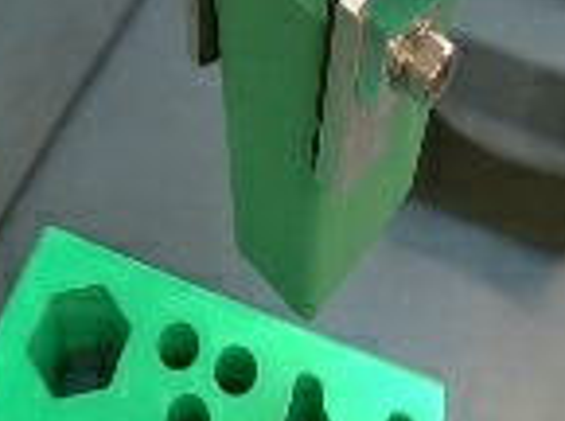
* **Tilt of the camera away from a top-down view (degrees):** 38
